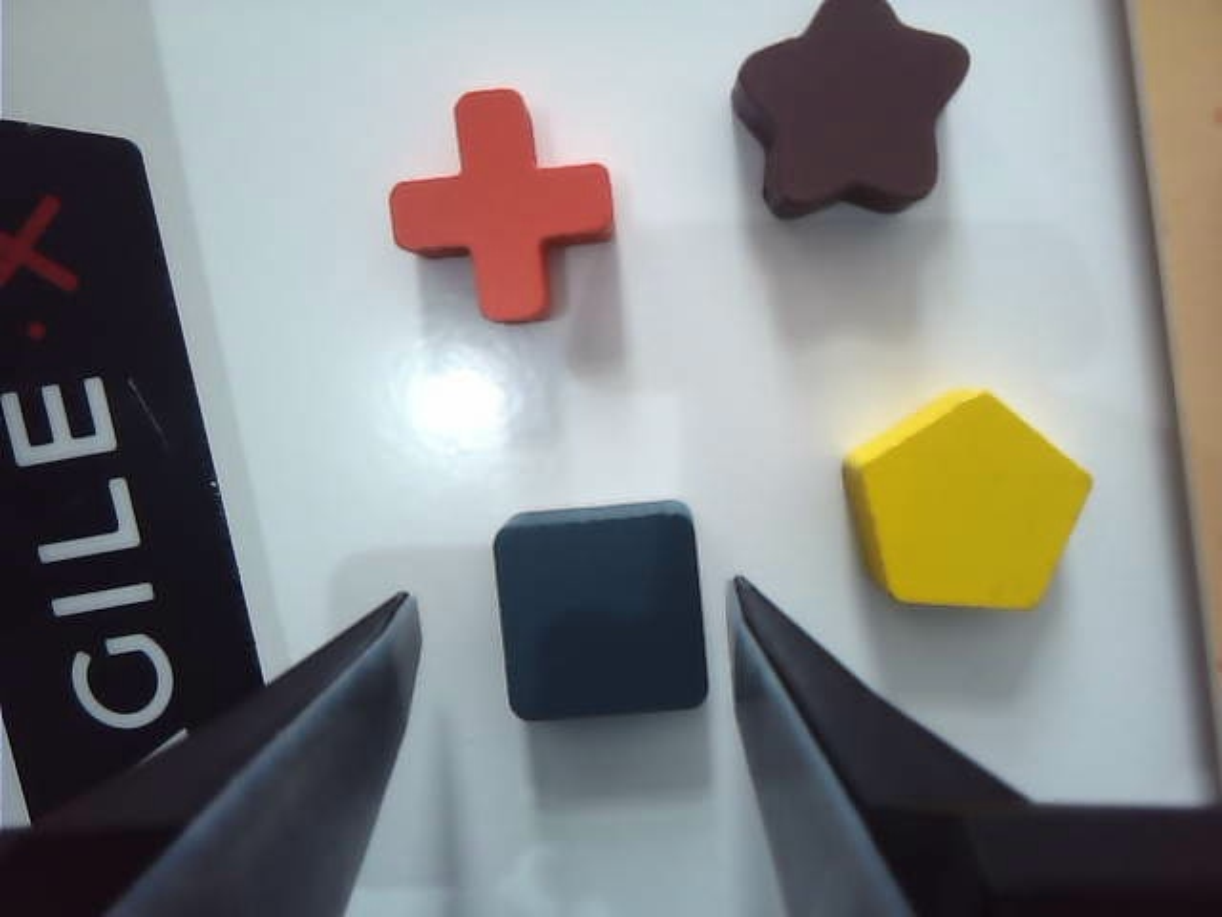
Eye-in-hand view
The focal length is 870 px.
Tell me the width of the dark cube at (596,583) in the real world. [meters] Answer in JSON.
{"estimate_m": 0.034}
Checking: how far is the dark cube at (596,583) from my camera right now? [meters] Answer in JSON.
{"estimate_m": 0.148}
